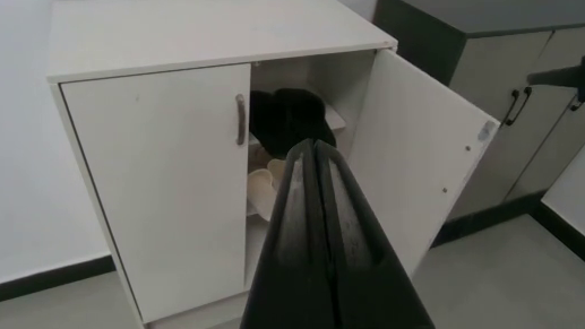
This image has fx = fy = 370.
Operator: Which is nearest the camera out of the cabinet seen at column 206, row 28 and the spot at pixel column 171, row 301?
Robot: The cabinet seen at column 206, row 28.
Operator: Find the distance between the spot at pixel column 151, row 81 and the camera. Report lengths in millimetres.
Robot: 406 mm.
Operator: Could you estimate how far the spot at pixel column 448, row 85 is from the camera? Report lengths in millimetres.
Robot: 644 mm.
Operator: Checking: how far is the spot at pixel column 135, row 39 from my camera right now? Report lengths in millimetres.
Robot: 443 mm.
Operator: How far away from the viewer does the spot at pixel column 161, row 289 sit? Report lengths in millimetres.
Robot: 656 mm.
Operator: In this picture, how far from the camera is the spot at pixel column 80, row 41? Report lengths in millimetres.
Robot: 426 mm.
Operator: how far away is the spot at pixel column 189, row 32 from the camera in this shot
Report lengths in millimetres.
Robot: 472 mm.
